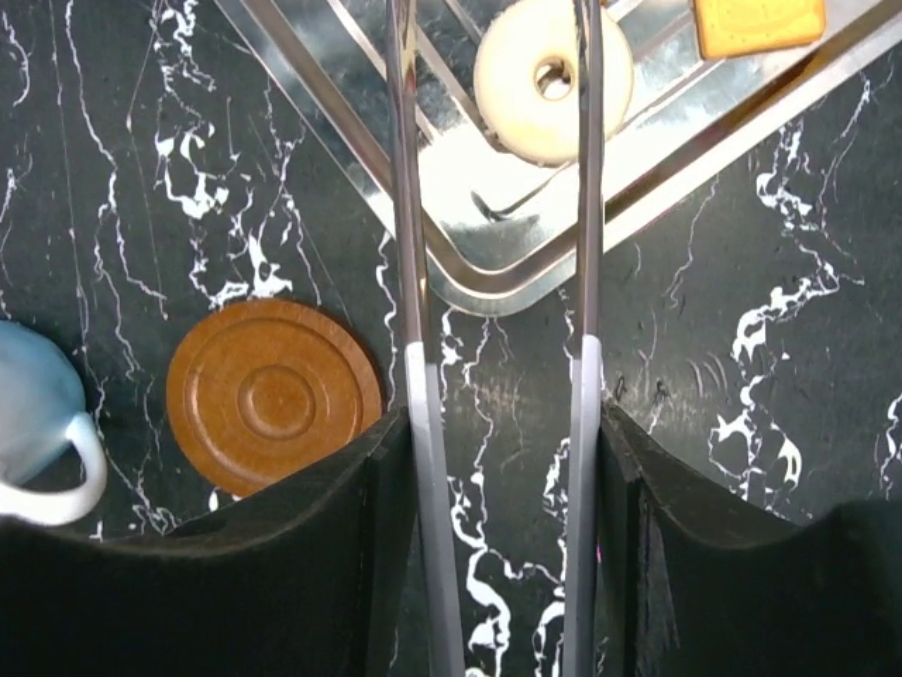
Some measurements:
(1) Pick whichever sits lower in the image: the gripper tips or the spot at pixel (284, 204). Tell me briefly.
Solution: In the image, the gripper tips appear lower than the spot at pixel (284, 204).
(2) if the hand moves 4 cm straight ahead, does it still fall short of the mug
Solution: Yes
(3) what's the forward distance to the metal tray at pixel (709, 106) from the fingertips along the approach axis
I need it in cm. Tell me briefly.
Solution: Still 19.0 cm.
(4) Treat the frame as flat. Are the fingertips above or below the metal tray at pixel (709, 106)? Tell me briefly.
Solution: In the frame, the fingertips are below the metal tray at pixel (709, 106).
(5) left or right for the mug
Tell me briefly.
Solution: I'd say left.
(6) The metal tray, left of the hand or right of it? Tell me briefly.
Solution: Looks like right.
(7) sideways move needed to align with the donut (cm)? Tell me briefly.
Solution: 0.5 cm right.
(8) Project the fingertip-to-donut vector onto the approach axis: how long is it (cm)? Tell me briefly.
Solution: That'd be 17.5 cm.
